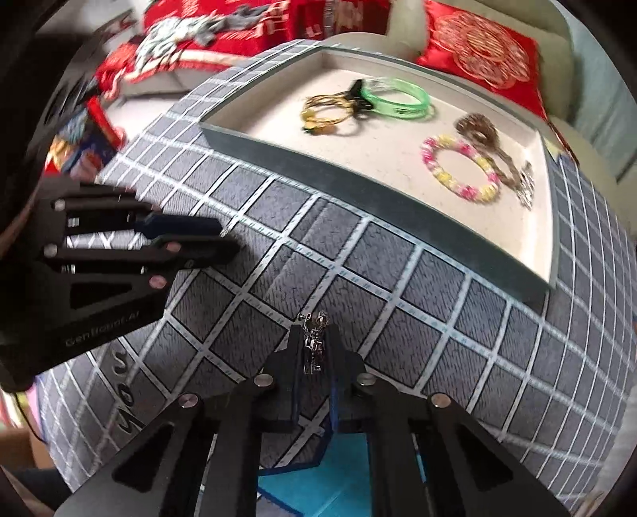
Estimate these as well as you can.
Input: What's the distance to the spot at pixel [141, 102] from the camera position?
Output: Maybe 1409 mm.
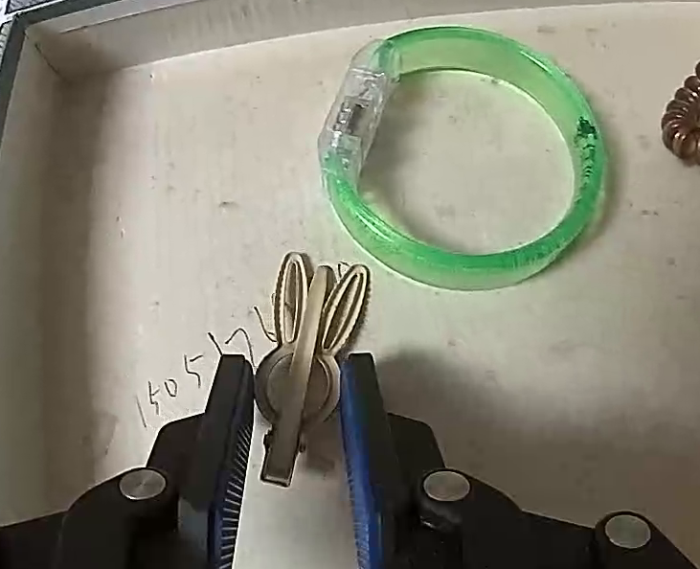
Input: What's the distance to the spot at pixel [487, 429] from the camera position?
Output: Maybe 133 mm.
